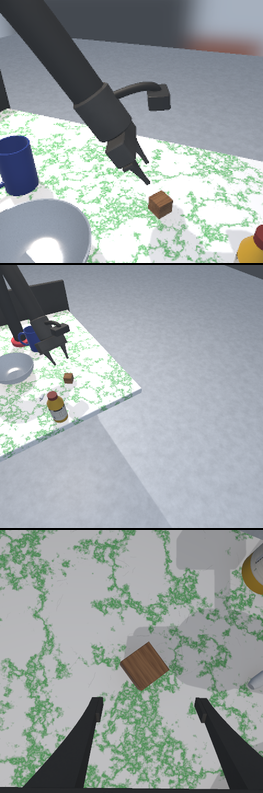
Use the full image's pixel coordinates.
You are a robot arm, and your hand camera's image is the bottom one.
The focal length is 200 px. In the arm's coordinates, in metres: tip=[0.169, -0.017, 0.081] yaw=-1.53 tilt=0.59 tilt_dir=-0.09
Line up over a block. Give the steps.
Block: pixel (144, 666)
Spot straight below the gripper: (134, 692)
Error right in the image ≈ 0.005 m
Error up in the image ≈ 0.024 m
Image right, in the arm's axes = (cos(yaw), sin(yaw)) = (cos(-1.53), sin(-1.53)) = (0.041, -0.999)
Image up, in the arm's axes = (-sin(yaw), cos(yaw)) = (0.999, 0.041)
Move = error right × image right + error up × image up = 0.005 × (0.041, -0.999) + 0.024 × (0.999, 0.041) = (0.024, -0.004) m
Goal = tip + move = (0.169, -0.017) + (0.024, -0.004) = (0.193, -0.021) m
Length of the move = √(0.024² + (-0.004)²) = 0.024 m
Lined up already (within 0.02 m)? 0.024 ≥ 0.02, so no
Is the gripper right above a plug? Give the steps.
Plug: pixel (261, 679)
Spot straight below the gripper: (134, 692)
Error right in the image ≈ 0.130 m
Error up in the image ≈ 0.014 m
Image right, in the arm's axes = (cos(yaw), sin(yaw)) = (cos(-1.53), sin(-1.53)) = (0.041, -0.999)
Image up, in the arm's axes = (-sin(yaw), cos(yaw)) = (0.999, 0.041)
Move = error right × image right + error up × image up = 0.130 × (0.041, -0.999) + 0.014 × (0.999, 0.041) = (0.019, -0.129) m
Goal = tip + move = (0.169, -0.017) + (0.019, -0.129) = (0.188, -0.146) m
Length of the move = √(0.019² + (-0.129)²) = 0.130 m
Lined up (within 0.02 m)? 0.130 ≥ 0.02, so no
